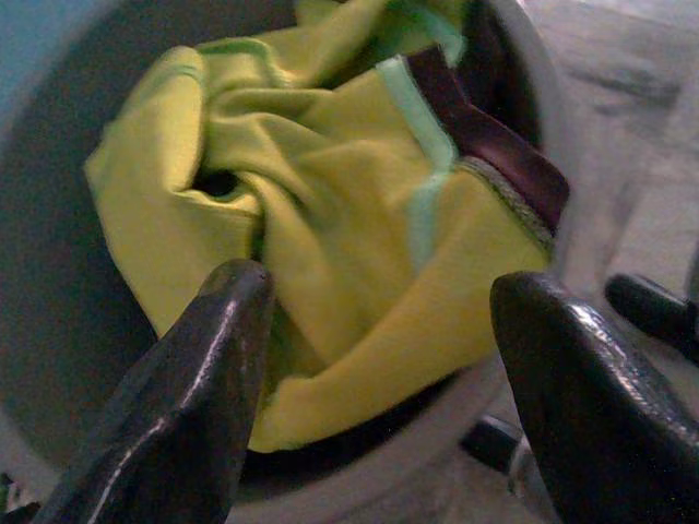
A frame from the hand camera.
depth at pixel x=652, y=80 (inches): 31.3
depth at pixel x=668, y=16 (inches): 32.5
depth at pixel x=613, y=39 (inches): 32.9
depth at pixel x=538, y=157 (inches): 5.2
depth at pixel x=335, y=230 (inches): 6.2
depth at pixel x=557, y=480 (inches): 2.9
